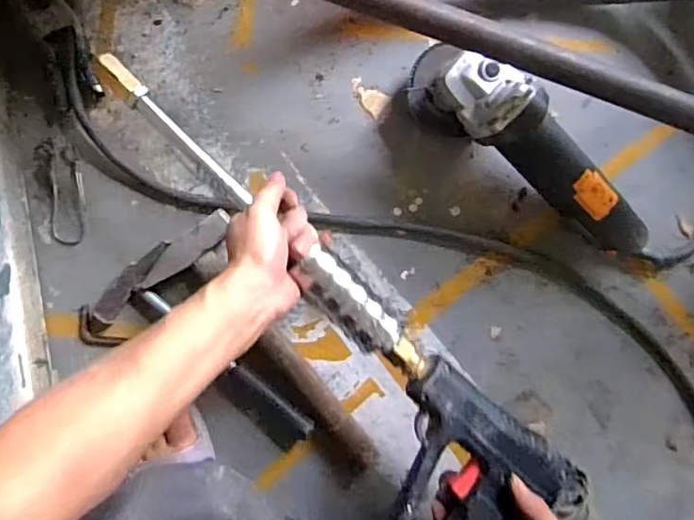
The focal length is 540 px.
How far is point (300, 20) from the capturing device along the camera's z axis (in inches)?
22.00

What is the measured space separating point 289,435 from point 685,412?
1.327 feet

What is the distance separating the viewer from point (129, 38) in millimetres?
546

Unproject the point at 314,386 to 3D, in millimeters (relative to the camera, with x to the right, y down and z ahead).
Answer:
(-35, 125, 575)

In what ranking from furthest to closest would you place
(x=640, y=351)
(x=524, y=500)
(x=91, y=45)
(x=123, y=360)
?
(x=640, y=351) → (x=91, y=45) → (x=524, y=500) → (x=123, y=360)

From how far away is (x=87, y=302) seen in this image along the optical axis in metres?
0.573

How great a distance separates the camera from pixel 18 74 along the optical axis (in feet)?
1.748

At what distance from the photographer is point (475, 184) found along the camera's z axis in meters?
0.585

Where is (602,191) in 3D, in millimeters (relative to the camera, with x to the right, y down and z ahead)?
(241, -67, 525)

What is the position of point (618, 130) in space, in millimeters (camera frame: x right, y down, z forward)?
(281, -137, 568)

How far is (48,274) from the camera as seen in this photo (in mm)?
568

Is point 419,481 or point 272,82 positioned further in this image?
point 272,82

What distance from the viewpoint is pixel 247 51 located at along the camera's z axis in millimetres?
555

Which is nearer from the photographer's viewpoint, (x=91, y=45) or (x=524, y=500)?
(x=524, y=500)

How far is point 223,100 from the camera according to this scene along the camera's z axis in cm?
56.3

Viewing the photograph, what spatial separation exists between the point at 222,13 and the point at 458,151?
295 millimetres

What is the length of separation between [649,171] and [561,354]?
0.214 metres

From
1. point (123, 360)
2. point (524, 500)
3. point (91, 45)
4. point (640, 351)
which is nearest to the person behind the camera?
point (123, 360)

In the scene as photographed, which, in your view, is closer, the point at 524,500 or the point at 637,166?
the point at 524,500

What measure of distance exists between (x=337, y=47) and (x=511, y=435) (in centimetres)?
40.9

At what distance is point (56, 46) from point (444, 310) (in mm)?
485

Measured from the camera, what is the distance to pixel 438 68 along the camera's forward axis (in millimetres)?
532

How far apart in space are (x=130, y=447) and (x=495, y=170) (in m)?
0.429
